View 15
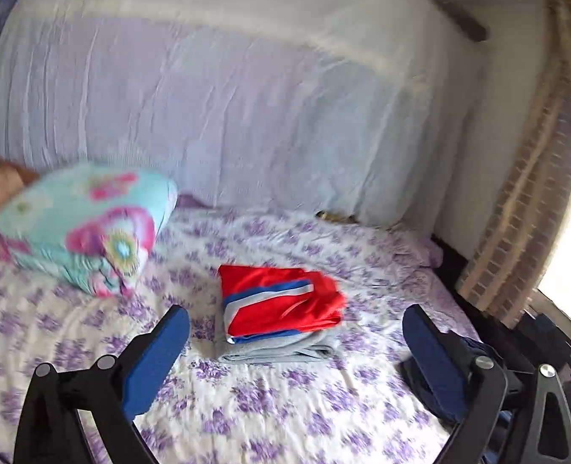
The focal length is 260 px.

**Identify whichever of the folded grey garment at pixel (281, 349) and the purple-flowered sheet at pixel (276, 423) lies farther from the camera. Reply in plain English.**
In this photo, of the folded grey garment at pixel (281, 349) and the purple-flowered sheet at pixel (276, 423), the more distant one is the folded grey garment.

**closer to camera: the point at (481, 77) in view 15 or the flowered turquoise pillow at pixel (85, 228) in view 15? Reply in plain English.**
Between the flowered turquoise pillow at pixel (85, 228) in view 15 and the point at (481, 77) in view 15, the nearer to the camera turns out to be the flowered turquoise pillow at pixel (85, 228) in view 15.

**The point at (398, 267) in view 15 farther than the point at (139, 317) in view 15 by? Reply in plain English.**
The difference in camera distance, the point at (398, 267) in view 15 minus the point at (139, 317) in view 15, is 17.8 inches.

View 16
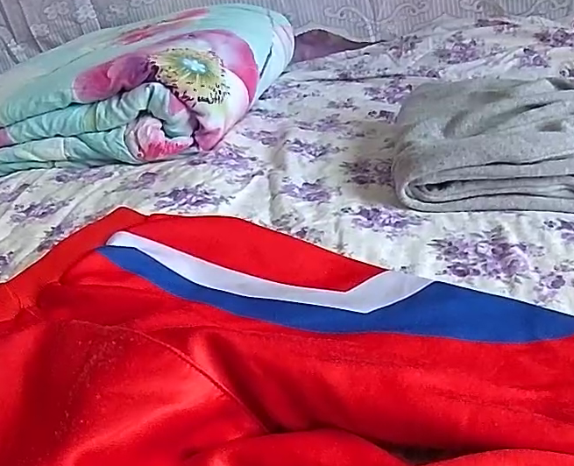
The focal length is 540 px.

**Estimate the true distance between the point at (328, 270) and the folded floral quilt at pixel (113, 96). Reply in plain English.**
Going straight from the point at (328, 270) to the folded floral quilt at pixel (113, 96) covers 13.8 inches.

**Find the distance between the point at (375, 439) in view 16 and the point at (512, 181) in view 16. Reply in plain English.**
The vector from the point at (375, 439) in view 16 to the point at (512, 181) in view 16 has a length of 11.3 inches.

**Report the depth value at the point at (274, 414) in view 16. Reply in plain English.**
The estimated depth of the point at (274, 414) in view 16 from the camera is 8.3 inches.

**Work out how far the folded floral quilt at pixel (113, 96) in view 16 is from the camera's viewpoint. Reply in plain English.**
The folded floral quilt at pixel (113, 96) in view 16 sits 21.8 inches from the camera.

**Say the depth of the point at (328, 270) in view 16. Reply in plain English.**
The point at (328, 270) in view 16 is at a depth of 13.4 inches.

